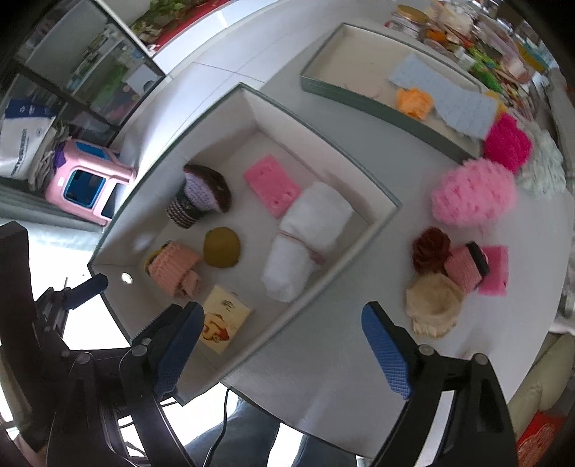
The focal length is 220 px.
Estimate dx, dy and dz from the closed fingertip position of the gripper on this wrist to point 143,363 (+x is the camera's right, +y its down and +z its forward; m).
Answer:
(-0.052, 0.007, -0.067)

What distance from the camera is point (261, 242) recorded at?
10.57 inches

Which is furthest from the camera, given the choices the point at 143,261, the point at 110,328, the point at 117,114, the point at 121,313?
the point at 110,328

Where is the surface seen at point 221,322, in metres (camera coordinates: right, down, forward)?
(-0.071, 0.090, 0.245)

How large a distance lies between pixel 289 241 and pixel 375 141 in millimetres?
187

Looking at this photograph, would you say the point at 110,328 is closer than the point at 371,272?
No

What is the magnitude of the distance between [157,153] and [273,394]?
117.8cm

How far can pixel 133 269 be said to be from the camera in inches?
10.89

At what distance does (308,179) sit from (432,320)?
8.98 inches

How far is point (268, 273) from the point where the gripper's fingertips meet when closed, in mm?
94

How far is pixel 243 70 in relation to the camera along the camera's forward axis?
923 mm

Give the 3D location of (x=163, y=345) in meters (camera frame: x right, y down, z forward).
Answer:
(-0.046, 0.039, 0.072)

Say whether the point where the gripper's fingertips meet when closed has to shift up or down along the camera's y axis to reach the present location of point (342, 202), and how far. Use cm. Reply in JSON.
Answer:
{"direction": "up", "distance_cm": 7.9}

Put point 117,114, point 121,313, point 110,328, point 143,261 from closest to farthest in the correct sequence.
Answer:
point 121,313
point 143,261
point 117,114
point 110,328

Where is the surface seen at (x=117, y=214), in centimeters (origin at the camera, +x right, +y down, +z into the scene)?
(-18.5, -3.5, 19.9)

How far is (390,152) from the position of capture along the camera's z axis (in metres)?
0.25

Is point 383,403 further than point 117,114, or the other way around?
point 117,114

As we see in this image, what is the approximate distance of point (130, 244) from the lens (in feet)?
0.81

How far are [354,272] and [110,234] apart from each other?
295mm

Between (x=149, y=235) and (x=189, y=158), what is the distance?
4.90 inches

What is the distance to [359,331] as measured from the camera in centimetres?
24.5

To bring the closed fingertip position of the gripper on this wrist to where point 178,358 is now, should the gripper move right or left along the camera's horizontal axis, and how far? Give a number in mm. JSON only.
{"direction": "left", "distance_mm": 45}

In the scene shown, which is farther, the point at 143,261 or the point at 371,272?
the point at 143,261

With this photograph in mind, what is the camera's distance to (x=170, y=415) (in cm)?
87.5

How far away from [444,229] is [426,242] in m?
0.05

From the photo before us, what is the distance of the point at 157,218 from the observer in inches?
10.33

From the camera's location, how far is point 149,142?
3.214ft
